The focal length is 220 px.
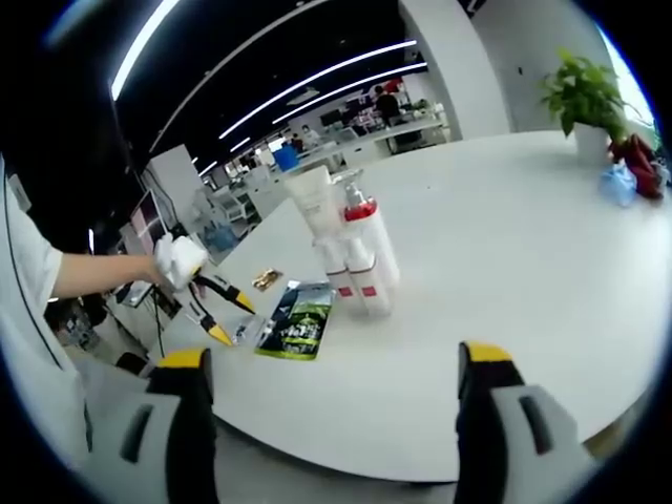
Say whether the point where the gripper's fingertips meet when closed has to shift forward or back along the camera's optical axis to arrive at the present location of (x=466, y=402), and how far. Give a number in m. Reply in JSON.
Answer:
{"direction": "back", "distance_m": 0.070}

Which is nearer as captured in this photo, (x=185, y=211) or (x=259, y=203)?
(x=259, y=203)

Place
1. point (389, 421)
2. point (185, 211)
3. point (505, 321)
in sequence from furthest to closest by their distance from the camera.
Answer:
1. point (185, 211)
2. point (505, 321)
3. point (389, 421)

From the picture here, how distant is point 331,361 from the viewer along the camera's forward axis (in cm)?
23.8

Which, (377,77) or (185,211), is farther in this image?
(377,77)

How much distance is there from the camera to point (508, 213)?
307 mm

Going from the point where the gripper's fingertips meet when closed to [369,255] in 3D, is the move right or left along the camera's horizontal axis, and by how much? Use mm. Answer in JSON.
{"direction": "right", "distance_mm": 25}

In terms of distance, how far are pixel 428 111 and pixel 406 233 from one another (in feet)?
16.891

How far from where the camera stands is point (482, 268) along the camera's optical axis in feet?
0.822

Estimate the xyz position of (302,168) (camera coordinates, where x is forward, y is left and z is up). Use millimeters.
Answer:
(2906, 433, 1142)

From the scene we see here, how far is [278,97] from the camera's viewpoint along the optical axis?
155.55 inches

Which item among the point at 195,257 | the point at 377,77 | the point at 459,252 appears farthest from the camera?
the point at 377,77

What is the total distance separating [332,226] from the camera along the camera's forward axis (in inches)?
10.65

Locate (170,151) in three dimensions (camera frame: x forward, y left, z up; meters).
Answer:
(3.438, 3.543, 2.141)

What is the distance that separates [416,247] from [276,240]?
44.1 cm

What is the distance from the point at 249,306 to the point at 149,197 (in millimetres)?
577

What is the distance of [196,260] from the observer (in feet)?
0.893

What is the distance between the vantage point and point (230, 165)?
474.9cm

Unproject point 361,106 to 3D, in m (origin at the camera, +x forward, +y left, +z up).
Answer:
(4.150, -0.621, 3.224)

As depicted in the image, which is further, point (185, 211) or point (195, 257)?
point (185, 211)

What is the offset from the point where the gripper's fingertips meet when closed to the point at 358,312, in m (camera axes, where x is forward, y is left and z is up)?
(0.146, -0.020, -0.024)

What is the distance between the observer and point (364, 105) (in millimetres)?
4122

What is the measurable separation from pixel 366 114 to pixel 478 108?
3.015 meters

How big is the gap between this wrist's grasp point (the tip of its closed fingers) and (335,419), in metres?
0.122

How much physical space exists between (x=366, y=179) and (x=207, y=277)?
69.8 centimetres

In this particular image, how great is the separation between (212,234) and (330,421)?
12.441 feet

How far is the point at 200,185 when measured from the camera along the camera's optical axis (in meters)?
4.014
